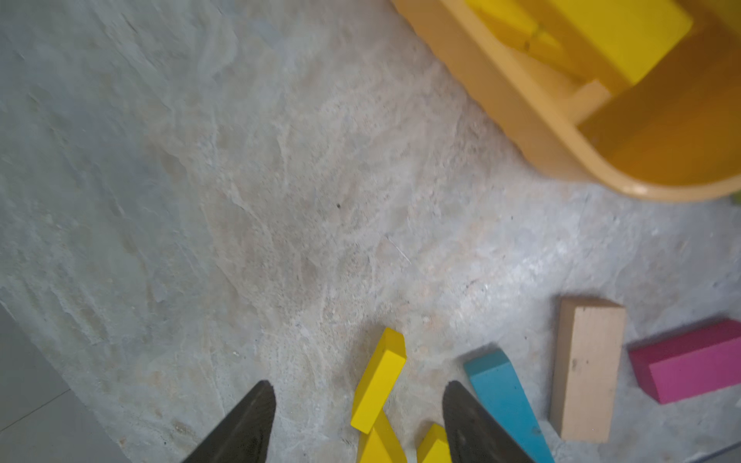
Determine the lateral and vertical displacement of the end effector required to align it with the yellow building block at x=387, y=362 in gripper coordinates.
1.7 centimetres right / 4.8 centimetres down.
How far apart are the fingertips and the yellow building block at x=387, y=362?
7.2 centimetres.
